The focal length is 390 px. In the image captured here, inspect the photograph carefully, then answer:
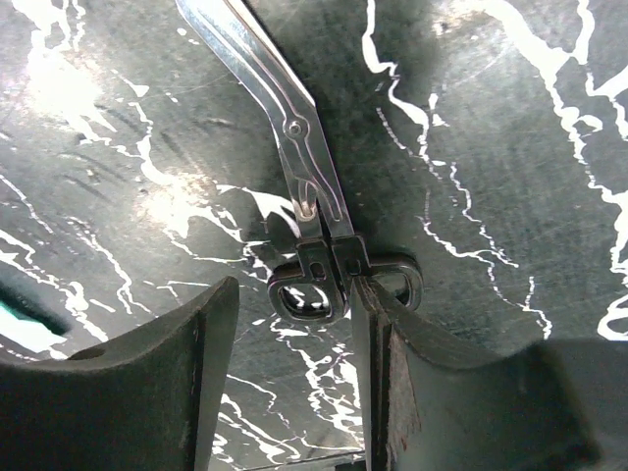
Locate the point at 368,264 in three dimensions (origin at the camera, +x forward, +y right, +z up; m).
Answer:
(0.143, 0.020, -0.009)

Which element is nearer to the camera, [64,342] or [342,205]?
[342,205]

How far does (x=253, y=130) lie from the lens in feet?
0.386

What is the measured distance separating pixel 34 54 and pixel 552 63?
141 mm

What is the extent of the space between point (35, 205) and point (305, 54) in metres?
0.117

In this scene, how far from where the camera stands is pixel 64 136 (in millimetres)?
124

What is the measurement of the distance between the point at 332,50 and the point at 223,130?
4.1 cm

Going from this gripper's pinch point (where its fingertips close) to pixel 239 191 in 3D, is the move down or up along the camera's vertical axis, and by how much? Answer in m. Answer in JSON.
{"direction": "up", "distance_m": 0.033}

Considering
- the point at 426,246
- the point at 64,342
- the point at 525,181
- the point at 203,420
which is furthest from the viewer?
the point at 64,342

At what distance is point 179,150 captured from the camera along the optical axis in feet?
0.408

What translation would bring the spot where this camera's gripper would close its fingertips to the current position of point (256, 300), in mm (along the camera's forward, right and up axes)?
(21, -17, -10)

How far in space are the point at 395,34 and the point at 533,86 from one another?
4.0 centimetres

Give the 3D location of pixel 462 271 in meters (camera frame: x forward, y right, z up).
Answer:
(0.149, 0.057, -0.012)

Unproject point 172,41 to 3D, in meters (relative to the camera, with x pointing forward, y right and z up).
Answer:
(0.103, -0.038, 0.053)

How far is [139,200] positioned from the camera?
0.456ft

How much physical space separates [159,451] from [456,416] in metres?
0.055

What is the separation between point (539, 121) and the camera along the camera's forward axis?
0.109 meters

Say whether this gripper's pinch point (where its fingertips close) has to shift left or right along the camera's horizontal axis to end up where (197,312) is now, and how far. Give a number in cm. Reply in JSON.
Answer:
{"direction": "left", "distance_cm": 2.2}

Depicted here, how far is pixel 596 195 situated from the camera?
0.124 metres

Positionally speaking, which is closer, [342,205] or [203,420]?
[203,420]

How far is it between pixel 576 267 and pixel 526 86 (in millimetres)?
78

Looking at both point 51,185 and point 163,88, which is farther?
point 51,185

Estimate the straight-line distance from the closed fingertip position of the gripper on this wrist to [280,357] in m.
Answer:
0.066

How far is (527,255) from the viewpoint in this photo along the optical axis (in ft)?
0.465

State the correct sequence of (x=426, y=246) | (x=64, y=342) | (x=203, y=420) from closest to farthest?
(x=203, y=420), (x=426, y=246), (x=64, y=342)

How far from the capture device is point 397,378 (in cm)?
7.5

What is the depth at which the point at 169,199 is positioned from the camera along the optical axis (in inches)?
5.42
